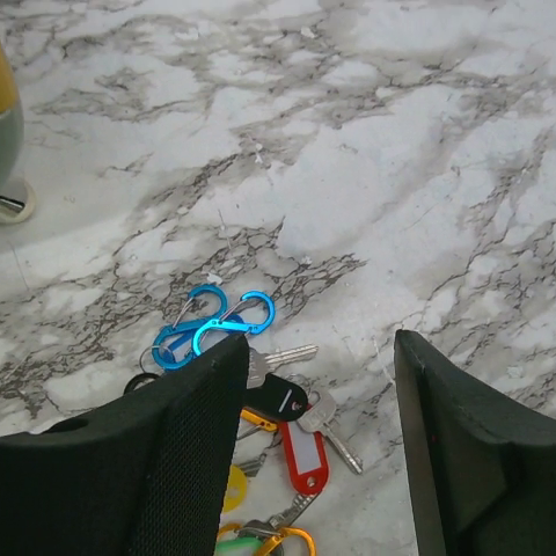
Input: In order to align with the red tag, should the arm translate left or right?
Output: Left
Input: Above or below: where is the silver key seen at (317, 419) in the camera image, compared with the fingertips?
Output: Below
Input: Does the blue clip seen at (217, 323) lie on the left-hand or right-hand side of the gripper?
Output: Left
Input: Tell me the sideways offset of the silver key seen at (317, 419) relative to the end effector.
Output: Left: 0.006 m
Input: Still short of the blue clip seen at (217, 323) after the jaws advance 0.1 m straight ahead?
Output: No
